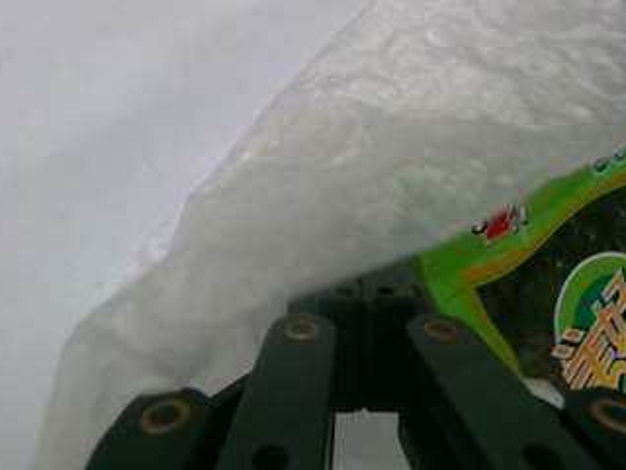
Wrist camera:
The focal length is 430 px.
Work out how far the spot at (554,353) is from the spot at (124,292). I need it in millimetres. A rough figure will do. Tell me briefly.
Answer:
Approximately 103 mm.
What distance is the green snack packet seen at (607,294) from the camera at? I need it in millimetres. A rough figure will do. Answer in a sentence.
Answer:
I'd say 116 mm.
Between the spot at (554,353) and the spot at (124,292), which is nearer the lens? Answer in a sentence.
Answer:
That's the spot at (124,292).
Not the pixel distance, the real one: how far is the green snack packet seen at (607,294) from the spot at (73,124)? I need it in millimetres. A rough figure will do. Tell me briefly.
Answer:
Around 146 mm.
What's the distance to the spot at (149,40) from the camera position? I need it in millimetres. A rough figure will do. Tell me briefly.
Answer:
113 mm.
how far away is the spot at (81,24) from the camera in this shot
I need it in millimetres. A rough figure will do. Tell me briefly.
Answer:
Approximately 109 mm.
